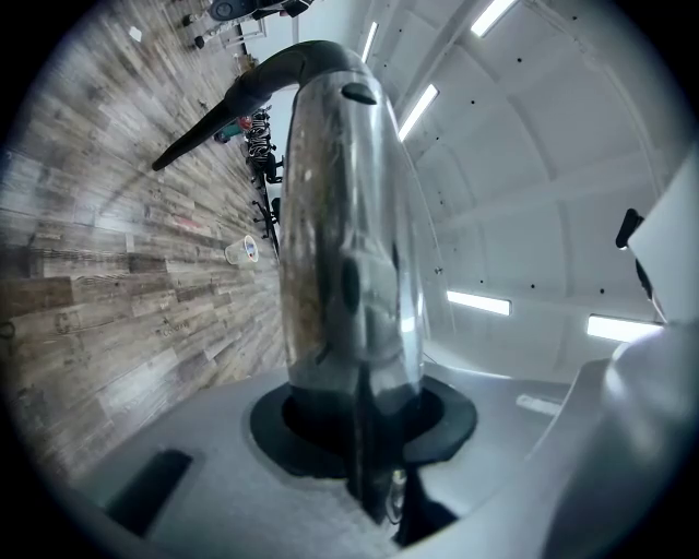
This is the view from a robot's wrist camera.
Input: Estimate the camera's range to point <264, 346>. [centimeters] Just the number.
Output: 165.1
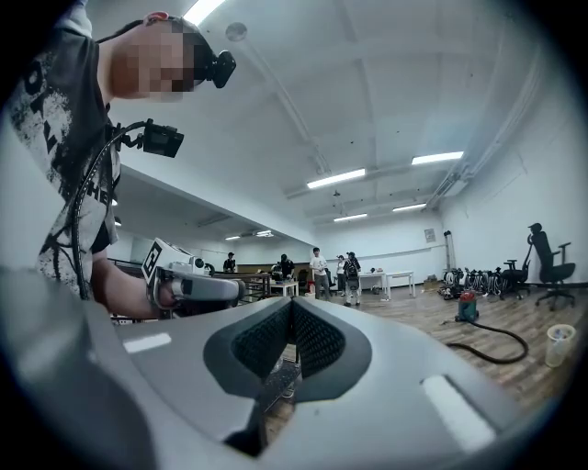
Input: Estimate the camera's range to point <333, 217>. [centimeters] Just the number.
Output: 562.6
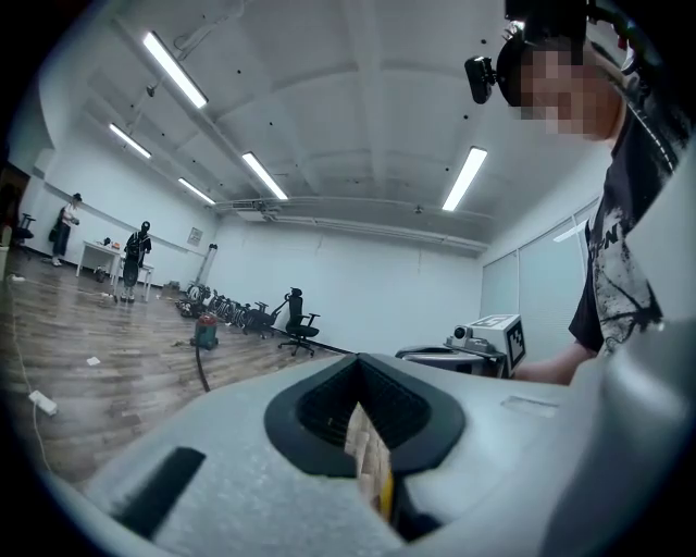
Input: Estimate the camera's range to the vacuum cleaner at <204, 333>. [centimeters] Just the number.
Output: 171.9
